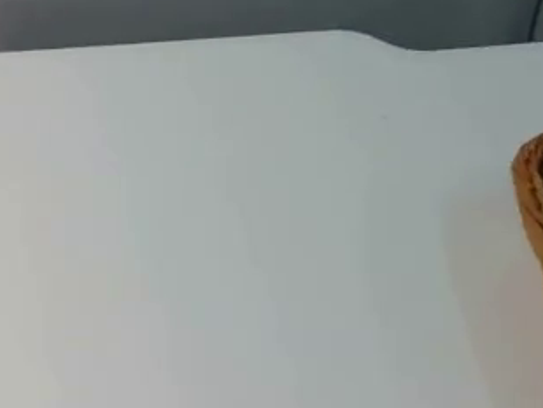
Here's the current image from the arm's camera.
camera range to the surface at (119, 28): 0.82 m
camera-to-surface at (158, 382) distance: 0.56 m
distance camera to the surface at (76, 55): 0.74 m
further back: the surface at (333, 293) or the surface at (468, 121): the surface at (468, 121)
the surface at (39, 221) depth: 0.64 m
